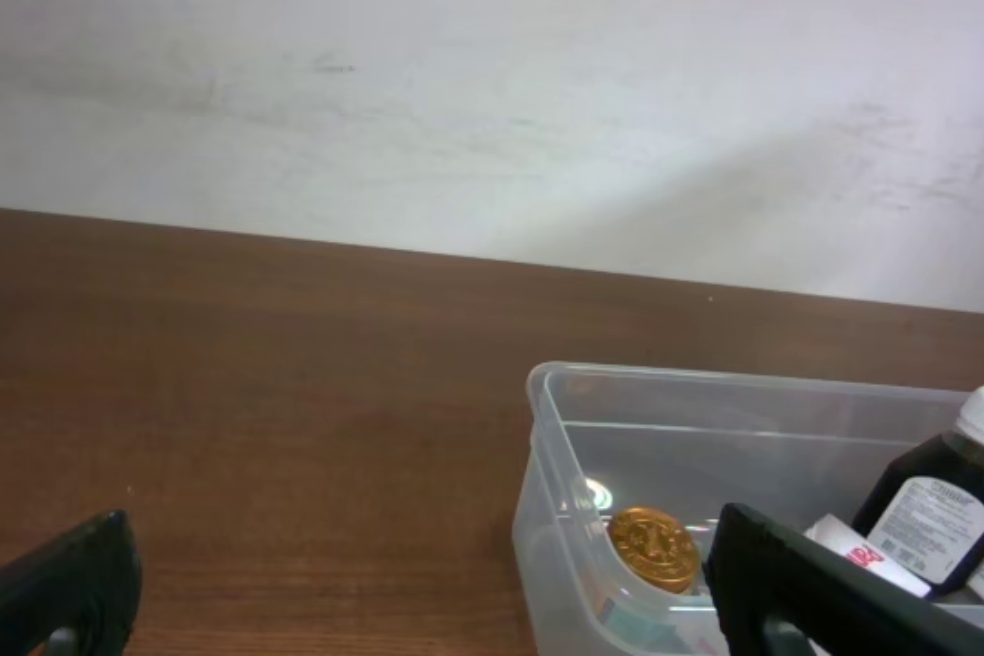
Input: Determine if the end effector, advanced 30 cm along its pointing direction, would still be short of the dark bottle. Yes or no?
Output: no
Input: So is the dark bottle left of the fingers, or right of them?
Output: For alignment with the dark bottle, the direction of travel is right.
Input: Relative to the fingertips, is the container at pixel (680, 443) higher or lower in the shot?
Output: In the shot, the container at pixel (680, 443) appears higher than the fingertips.
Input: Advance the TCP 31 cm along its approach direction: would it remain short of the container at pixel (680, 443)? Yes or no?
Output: no
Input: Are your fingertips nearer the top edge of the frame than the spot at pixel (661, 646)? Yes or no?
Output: Yes.
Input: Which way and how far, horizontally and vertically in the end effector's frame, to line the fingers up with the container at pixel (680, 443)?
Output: The in-plane displacement from the gripper axis to the container at pixel (680, 443) amounts to 12.9 cm right and 11.4 cm down.
